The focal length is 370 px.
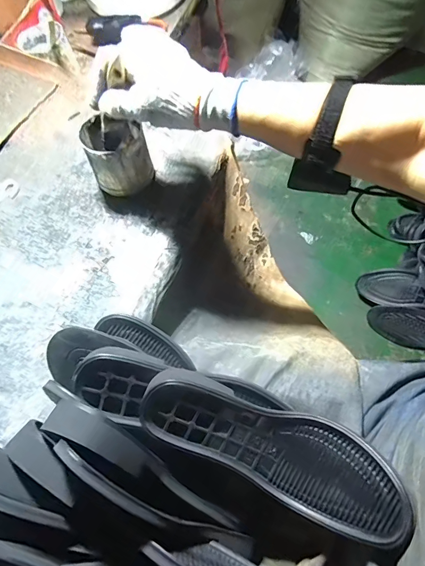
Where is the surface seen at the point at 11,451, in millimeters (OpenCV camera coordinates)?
(-177, 150, 328)

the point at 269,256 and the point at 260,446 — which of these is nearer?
the point at 260,446

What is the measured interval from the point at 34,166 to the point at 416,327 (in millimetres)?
939

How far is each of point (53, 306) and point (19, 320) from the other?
4.7 cm

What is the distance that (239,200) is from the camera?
0.646m

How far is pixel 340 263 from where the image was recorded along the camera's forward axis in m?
1.113

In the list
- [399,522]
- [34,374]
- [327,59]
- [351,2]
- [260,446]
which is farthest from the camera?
[327,59]

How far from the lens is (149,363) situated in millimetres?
393

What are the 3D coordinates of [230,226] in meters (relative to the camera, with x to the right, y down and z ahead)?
(0.032, -0.099, 0.655)

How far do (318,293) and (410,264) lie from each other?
261mm

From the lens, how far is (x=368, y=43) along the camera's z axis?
1.319 metres

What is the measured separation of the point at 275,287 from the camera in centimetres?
70.3

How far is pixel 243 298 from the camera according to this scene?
659mm

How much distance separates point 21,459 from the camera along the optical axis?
1.071 feet

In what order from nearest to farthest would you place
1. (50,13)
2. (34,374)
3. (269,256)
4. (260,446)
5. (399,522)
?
1. (399,522)
2. (260,446)
3. (34,374)
4. (269,256)
5. (50,13)

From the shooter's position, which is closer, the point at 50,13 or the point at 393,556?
the point at 393,556

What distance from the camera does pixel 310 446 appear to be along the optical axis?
0.364 metres

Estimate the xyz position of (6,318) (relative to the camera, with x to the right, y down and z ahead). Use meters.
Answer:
(-0.272, 0.047, 0.496)

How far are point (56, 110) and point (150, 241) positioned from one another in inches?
13.23

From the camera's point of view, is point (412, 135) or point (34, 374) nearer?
point (412, 135)

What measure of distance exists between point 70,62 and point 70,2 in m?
0.335

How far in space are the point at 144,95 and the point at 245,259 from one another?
0.349 m

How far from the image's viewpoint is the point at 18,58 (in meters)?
0.705
